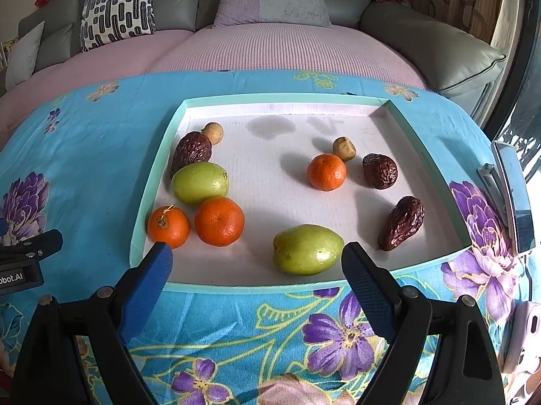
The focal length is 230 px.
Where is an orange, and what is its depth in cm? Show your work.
Location: (219, 219)
Opposite edges: (210, 244), (229, 198)
Span in pixels = sqrt((229 - 210)^2 + (244 - 198)^2) = 50 px
True span: about 3.8 cm
Depth = focal length * true span / span in pixels = 230 * 3.8 / 50 = 17.5 cm
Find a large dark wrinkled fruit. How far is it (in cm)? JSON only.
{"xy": [406, 217], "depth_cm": 16.5}
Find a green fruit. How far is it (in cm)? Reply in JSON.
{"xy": [305, 249], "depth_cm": 14.9}
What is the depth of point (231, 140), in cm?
27.0
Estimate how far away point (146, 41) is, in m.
0.666
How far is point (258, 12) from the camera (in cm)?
62.5
